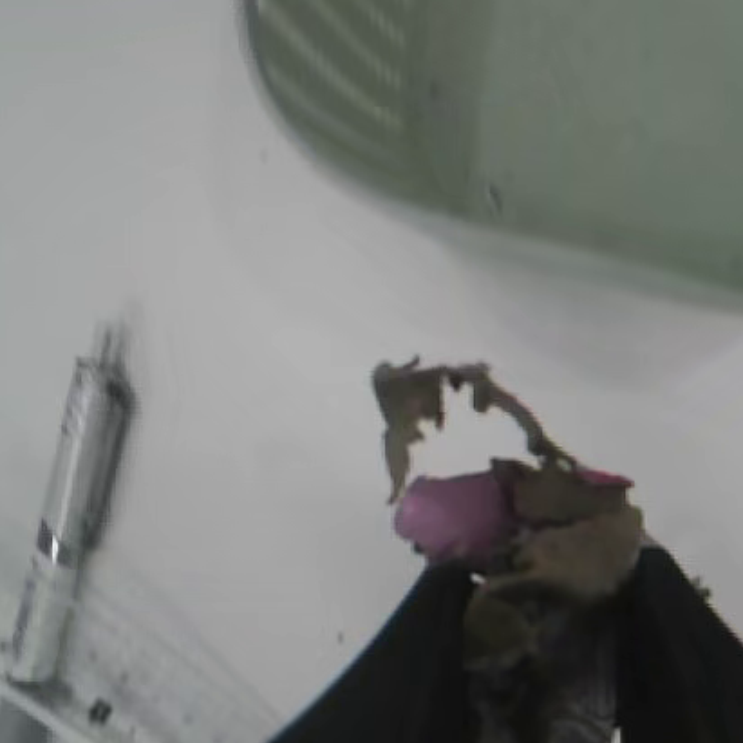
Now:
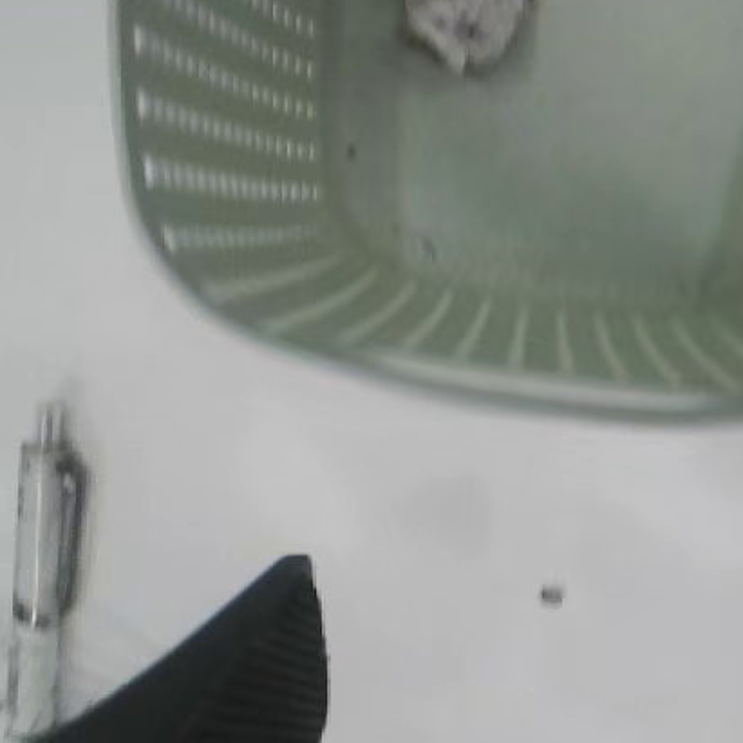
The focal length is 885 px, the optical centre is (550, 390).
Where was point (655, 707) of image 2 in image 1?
hidden
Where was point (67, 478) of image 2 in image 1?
[115, 403]
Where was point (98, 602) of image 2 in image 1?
[122, 544]
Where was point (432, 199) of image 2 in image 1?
[500, 172]
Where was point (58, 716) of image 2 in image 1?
[61, 665]
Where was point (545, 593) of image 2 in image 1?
hidden
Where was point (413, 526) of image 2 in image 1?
hidden
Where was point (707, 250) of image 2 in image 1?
out of view
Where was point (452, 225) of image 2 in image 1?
[516, 197]
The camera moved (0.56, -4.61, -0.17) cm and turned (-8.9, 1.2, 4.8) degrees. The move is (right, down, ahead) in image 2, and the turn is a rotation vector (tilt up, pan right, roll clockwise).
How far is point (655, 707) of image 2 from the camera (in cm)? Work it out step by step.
Match in image 1: hidden, so can't triangulate
Estimated depth ≈ 26.1 cm
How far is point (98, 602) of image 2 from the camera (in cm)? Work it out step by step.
Match in image 1: (122, 544)
Lens distortion: small
With the camera's turn undone = (122, 544) rotated by (8.9, -1.2, -4.8) degrees = (115, 442)
Disparity in y = 442 - 602 = -160 px
Pixels from centre = 442 - 390 = 52 px
Depth = (focal length · move down - pixels from centre · move ahead) / disparity = (885 · (-4.61) - 52 · (-0.17)) / (-160) = (-4079.85 - (-8.84)) / (-160) = -4071.01 / (-160) = 25.4 cm
